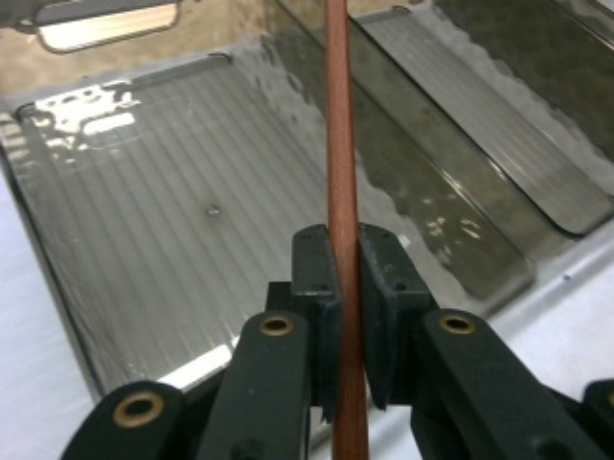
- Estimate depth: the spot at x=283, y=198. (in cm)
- 25.2 cm
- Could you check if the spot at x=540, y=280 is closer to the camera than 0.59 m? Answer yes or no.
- Yes
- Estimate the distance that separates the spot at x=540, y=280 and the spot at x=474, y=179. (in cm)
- 9.7 cm
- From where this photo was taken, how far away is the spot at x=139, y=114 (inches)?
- 10.7 in
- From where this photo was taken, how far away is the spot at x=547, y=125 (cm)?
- 31.4 cm
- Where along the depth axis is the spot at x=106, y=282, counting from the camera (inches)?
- 8.2 in
